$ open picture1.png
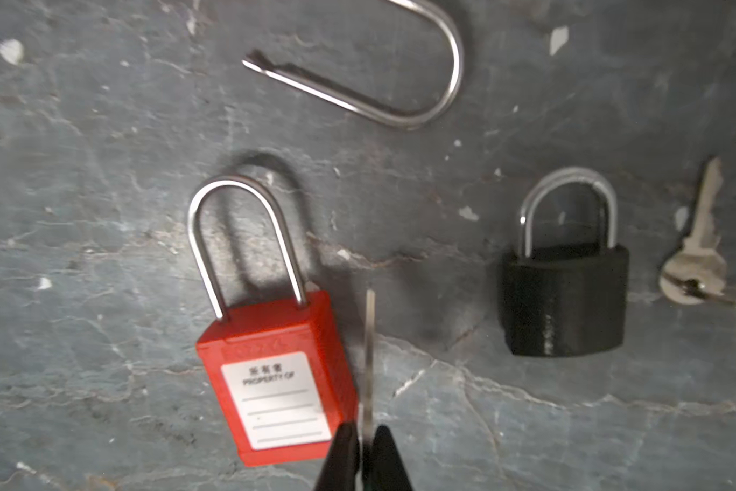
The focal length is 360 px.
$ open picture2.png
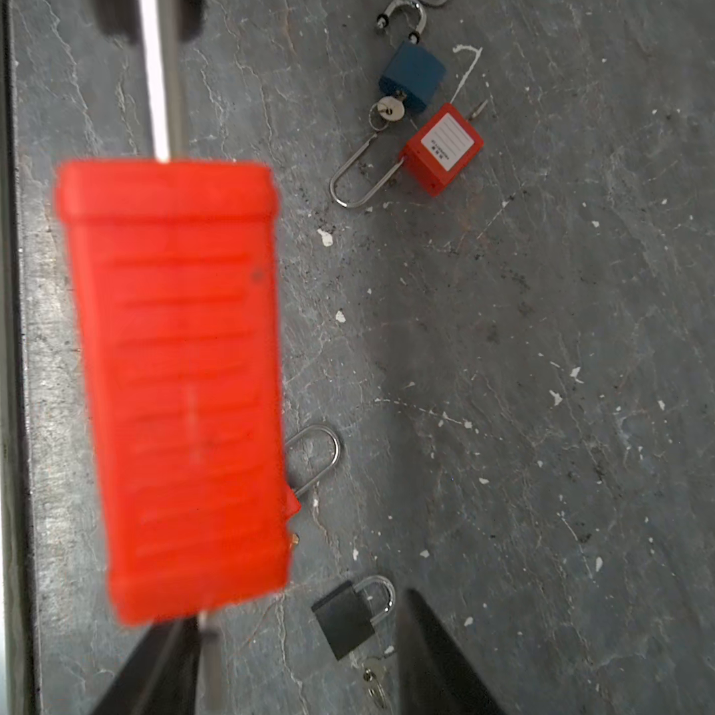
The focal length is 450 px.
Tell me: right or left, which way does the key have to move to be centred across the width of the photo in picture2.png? right
